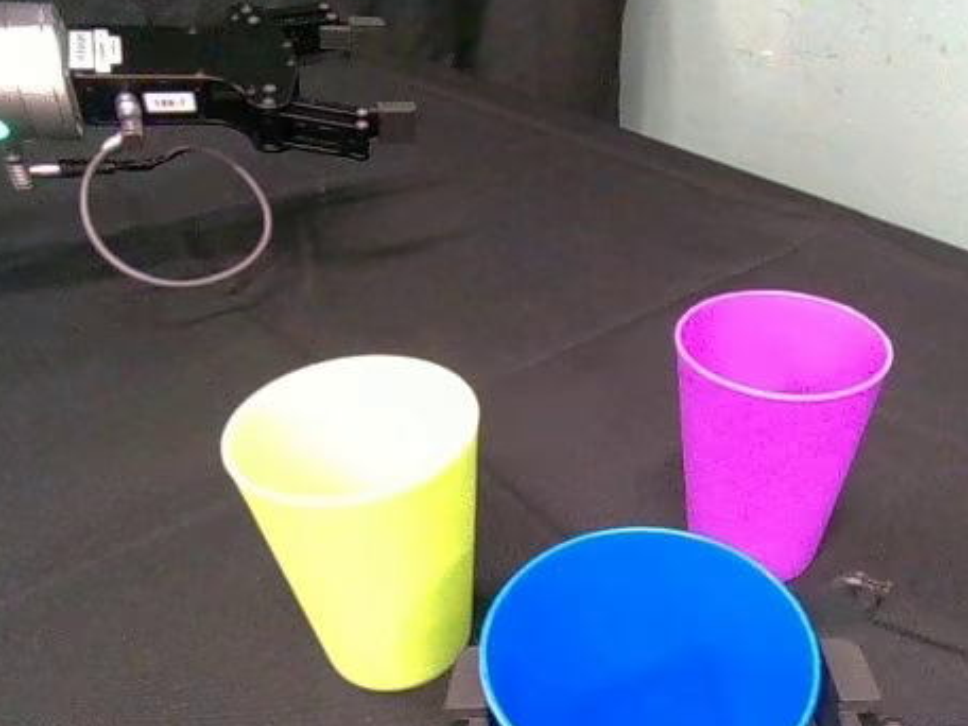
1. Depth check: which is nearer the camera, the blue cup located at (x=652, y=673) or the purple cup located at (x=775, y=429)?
From the camera's viewpoint, the closer of the blue cup located at (x=652, y=673) and the purple cup located at (x=775, y=429) is the blue cup.
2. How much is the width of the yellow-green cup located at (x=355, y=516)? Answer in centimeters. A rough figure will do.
For the yellow-green cup located at (x=355, y=516), the width is 5 centimeters.
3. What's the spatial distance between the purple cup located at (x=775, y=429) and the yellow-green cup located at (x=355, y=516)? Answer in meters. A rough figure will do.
A straight line from the purple cup located at (x=775, y=429) to the yellow-green cup located at (x=355, y=516) would be 0.11 meters long.
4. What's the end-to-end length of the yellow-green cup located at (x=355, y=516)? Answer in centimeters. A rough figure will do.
At full length, the yellow-green cup located at (x=355, y=516) measures close to 9 centimeters.
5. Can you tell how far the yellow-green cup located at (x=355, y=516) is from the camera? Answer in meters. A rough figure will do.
Measured from the camera, the yellow-green cup located at (x=355, y=516) is 0.19 meters away.
